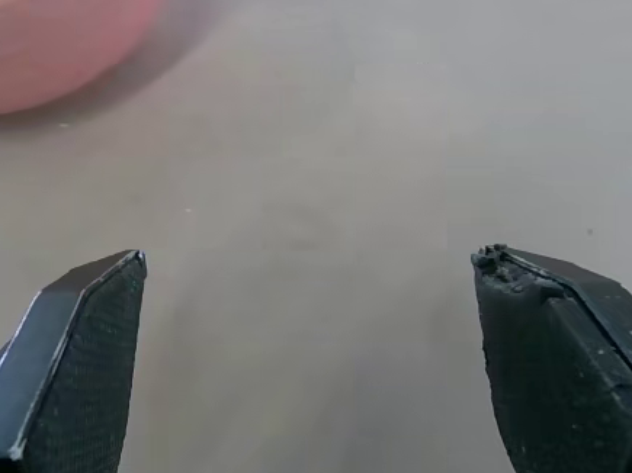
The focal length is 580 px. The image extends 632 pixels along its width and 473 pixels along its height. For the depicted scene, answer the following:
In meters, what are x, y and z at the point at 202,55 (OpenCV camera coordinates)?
(-0.040, -0.063, 0.196)

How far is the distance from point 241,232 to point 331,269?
2.7 cm

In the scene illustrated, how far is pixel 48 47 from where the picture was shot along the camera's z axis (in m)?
0.147

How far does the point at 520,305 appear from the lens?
0.278 ft

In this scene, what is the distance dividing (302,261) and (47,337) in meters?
0.081

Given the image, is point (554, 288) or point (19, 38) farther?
point (19, 38)

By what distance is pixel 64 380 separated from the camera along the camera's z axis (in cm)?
6.3

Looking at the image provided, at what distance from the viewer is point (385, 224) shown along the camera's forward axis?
5.83 inches

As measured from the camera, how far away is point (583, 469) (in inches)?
2.73

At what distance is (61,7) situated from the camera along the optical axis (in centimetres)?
14.1

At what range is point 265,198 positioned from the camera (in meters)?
0.157

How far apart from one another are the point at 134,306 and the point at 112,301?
0.010 m

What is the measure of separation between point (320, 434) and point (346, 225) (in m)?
0.063

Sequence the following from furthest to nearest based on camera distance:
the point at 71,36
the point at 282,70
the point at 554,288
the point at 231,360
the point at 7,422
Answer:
the point at 282,70
the point at 71,36
the point at 231,360
the point at 554,288
the point at 7,422

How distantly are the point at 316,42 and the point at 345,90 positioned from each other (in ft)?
0.090

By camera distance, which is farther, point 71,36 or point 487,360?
point 71,36

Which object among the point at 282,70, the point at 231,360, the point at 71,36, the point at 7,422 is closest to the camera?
the point at 7,422

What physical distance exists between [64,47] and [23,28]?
0.51 inches

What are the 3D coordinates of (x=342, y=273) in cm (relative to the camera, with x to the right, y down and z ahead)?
(0.6, 0.9, 13.7)

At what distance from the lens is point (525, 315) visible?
8.3cm

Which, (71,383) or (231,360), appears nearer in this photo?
(71,383)

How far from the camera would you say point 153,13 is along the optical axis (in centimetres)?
17.5

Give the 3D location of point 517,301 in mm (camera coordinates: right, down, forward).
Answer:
(29, 9, 86)
